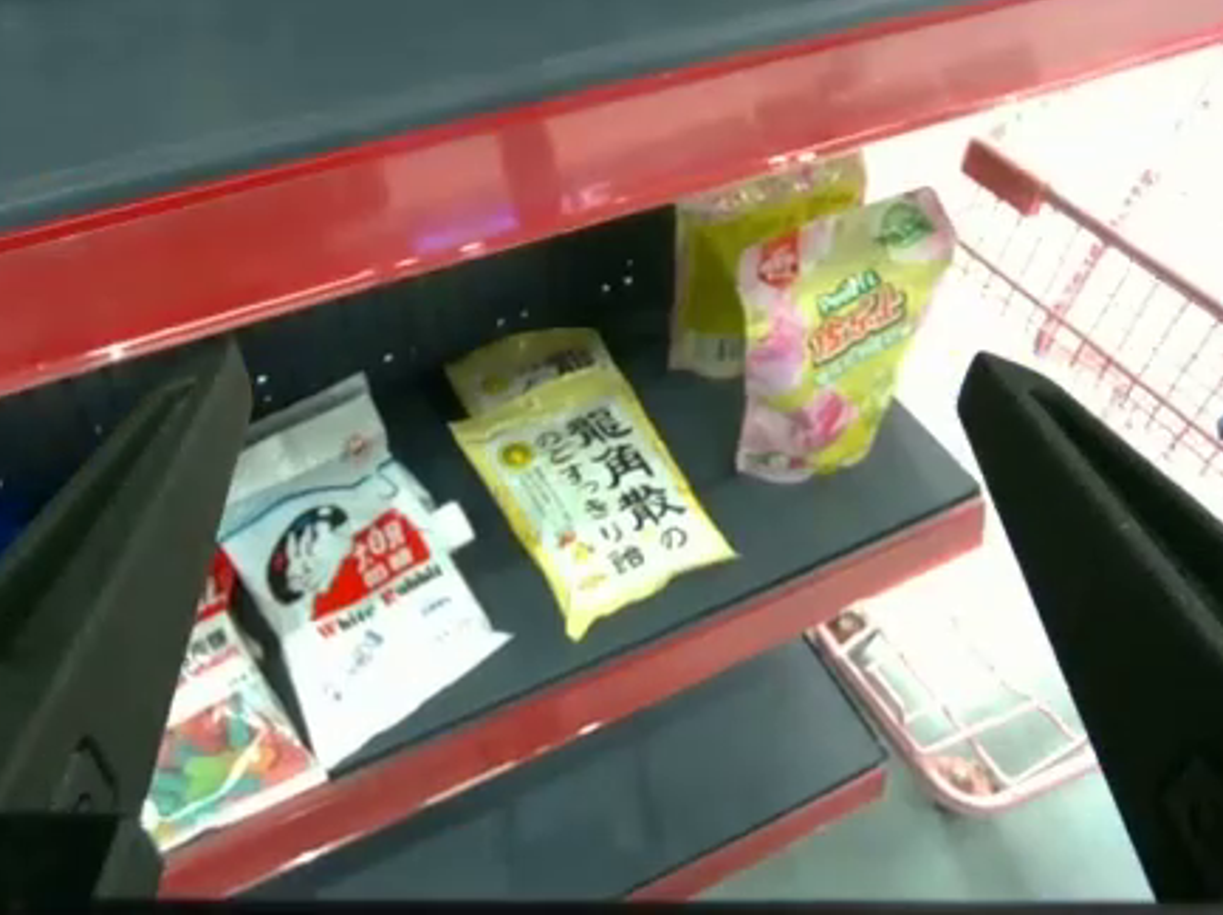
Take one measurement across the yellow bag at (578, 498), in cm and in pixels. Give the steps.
Actual span ≈ 12.7 cm
Edge pixels: (517, 534), (664, 450)
Span in the image = √((664 − 517)² + (534 − 450)²) = 169 px
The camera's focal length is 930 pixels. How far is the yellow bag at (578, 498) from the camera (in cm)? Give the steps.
Distance from the camera = focal length × actual span / span in the image = 930 × 12.7 / 169 = 69.9 cm
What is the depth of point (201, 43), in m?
0.302
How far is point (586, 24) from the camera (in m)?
0.299
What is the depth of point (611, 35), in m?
0.292
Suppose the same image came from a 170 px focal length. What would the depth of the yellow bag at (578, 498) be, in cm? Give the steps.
Distance from the camera = focal length × actual span / span in the image = 170 × 12.7 / 169 = 12.8 cm
